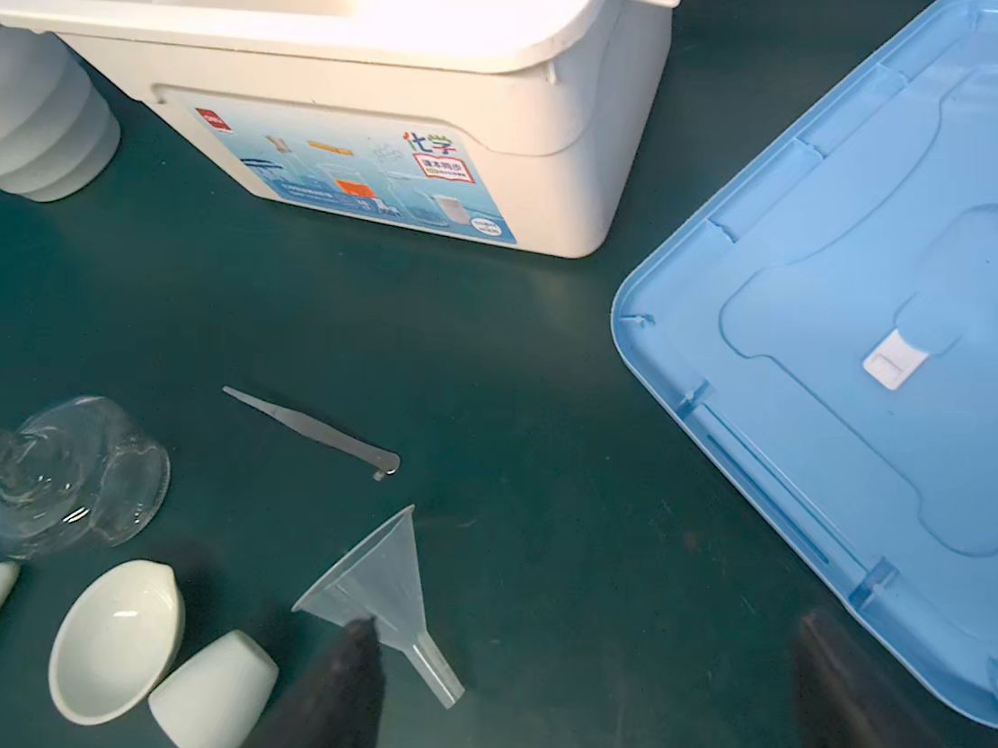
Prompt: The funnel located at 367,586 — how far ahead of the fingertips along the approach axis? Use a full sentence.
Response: The gripper's remaining advance to be level with the funnel located at 367,586 is 141 millimeters.

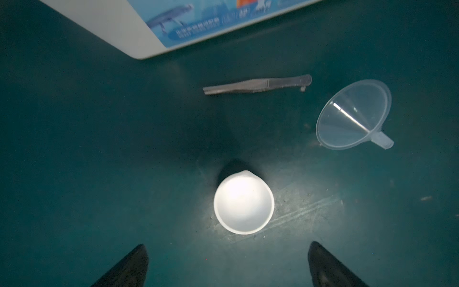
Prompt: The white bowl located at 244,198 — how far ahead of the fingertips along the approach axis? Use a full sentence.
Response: The gripper's remaining advance to be level with the white bowl located at 244,198 is 80 millimeters.

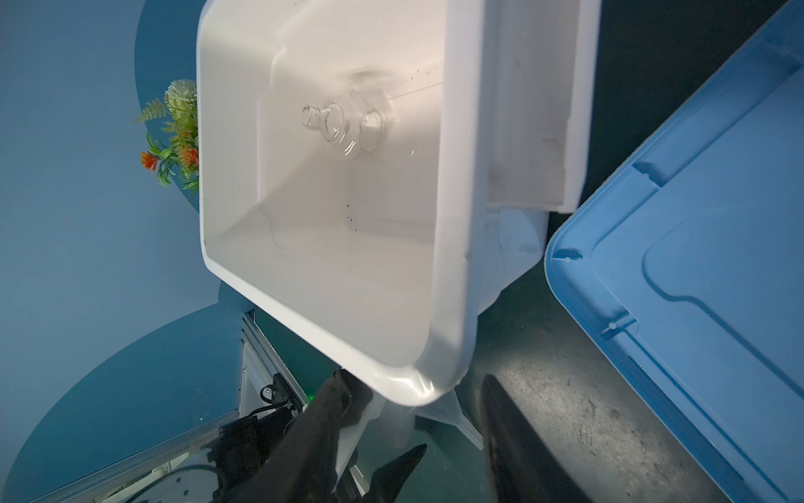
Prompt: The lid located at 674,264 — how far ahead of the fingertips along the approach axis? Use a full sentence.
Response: The gripper's remaining advance to be level with the lid located at 674,264 is 84 millimeters.

